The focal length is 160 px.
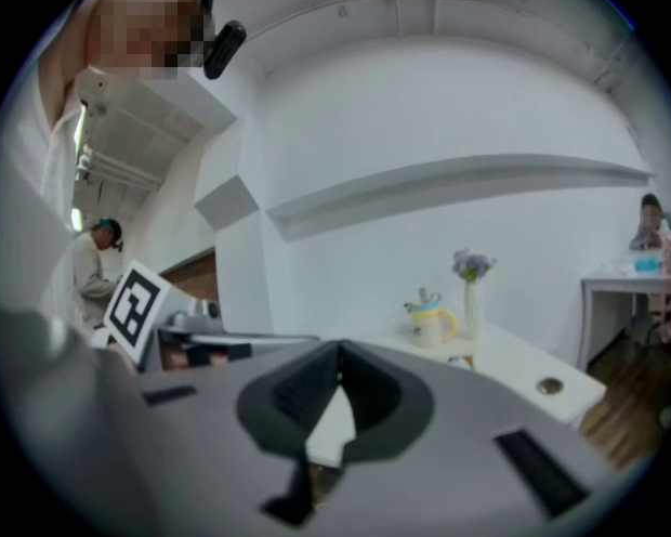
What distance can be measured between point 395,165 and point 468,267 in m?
0.501

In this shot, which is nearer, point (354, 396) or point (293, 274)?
point (354, 396)

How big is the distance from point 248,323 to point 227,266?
13.51 inches

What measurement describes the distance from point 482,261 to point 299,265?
2.734 ft

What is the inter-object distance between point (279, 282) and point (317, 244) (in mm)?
285

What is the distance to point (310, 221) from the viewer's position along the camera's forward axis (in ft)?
2.919

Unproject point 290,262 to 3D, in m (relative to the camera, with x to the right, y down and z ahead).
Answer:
(-0.259, -0.034, 0.920)

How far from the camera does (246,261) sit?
78.6cm

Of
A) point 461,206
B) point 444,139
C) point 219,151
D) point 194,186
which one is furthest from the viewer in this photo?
point 194,186

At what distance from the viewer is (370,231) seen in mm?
785

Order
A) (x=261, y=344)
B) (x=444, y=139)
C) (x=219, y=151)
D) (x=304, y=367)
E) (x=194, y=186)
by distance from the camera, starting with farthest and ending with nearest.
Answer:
(x=194, y=186), (x=219, y=151), (x=444, y=139), (x=261, y=344), (x=304, y=367)

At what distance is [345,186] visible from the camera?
0.705 meters

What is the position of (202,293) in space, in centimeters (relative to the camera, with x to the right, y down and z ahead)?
(-120.4, 24.0, 123.9)

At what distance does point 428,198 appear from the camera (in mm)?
701

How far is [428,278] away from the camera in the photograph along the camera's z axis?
27.42 inches

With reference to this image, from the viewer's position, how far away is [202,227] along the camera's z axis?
3.468ft

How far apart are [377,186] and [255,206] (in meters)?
0.630

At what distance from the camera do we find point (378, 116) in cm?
62.3

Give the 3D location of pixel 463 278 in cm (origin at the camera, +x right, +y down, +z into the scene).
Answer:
(44.8, 3.9, 48.2)

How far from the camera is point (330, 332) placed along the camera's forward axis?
831mm

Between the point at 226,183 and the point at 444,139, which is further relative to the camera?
the point at 226,183

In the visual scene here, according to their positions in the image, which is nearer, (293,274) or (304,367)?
(304,367)

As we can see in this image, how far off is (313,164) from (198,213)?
44.38 inches
